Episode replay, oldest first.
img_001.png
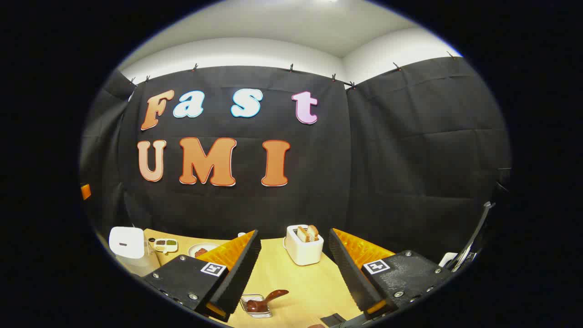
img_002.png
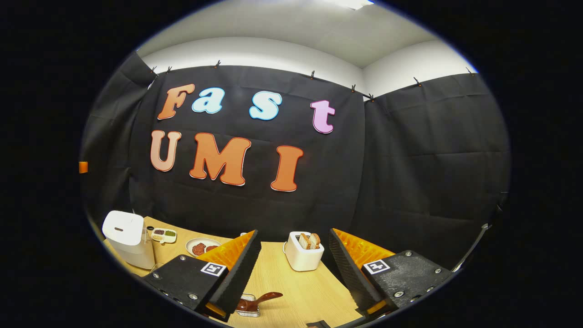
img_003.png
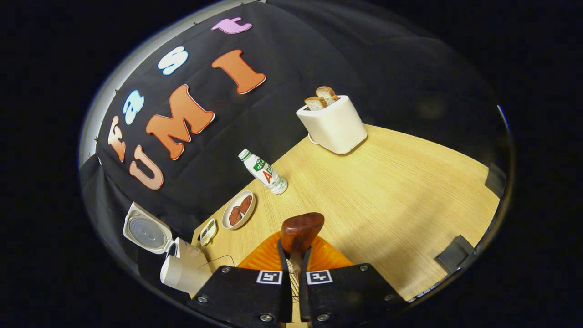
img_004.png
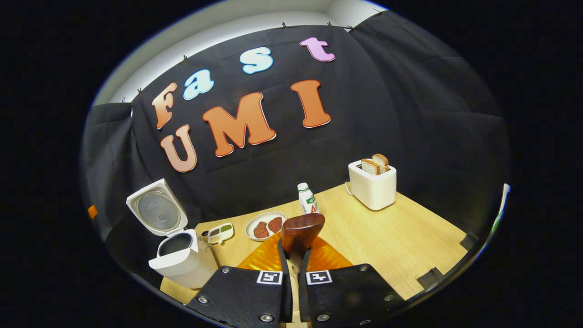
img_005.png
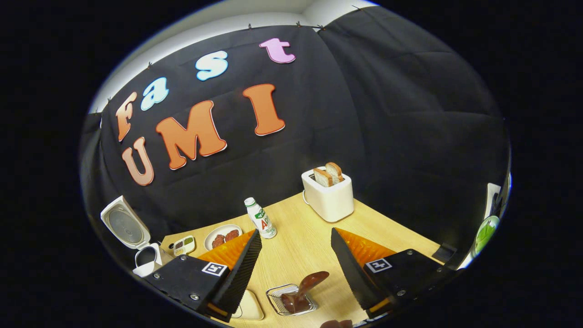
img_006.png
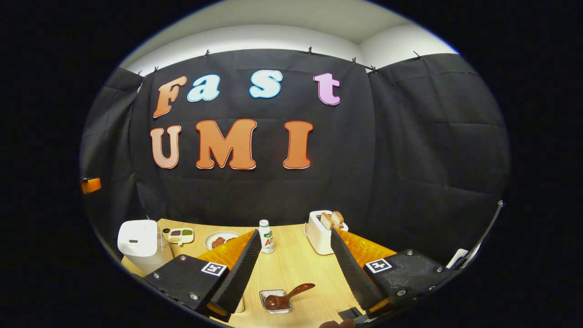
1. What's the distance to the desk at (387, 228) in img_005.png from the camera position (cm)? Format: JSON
{"result_cm": 35.2}
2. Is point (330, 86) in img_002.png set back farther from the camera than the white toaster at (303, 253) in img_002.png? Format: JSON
{"result": true}
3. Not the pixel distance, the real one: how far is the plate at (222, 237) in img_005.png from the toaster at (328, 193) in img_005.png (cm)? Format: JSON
{"result_cm": 51.9}
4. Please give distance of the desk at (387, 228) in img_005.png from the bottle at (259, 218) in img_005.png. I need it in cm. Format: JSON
{"result_cm": 41.9}
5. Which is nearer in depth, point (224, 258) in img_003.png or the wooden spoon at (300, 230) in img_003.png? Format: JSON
{"result": "wooden spoon at (300, 230) in img_003.png"}
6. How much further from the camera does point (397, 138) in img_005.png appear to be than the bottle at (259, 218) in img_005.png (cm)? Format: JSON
{"result_cm": 19.0}
